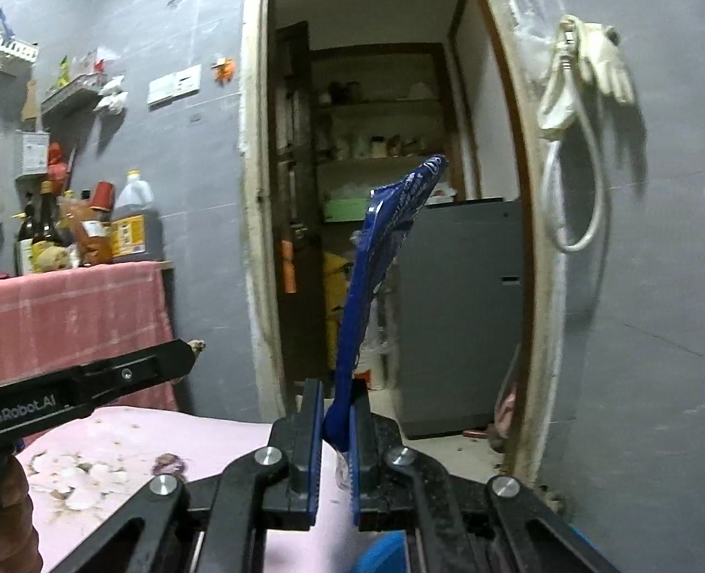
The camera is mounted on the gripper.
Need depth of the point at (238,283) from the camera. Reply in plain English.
The distance between the lens and the point at (238,283) is 78.5 cm.
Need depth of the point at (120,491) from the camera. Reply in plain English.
The distance between the lens and the point at (120,491) is 24.5 cm.
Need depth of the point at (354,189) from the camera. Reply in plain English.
The distance between the lens and the point at (354,189) is 200.4 cm.
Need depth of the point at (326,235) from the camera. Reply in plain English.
The distance between the lens and the point at (326,235) is 185.2 cm.
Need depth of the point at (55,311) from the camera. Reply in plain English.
The distance between the lens and the point at (55,311) is 39.4 cm.
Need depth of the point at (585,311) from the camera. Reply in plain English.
The distance between the lens and the point at (585,311) is 70.0 cm.
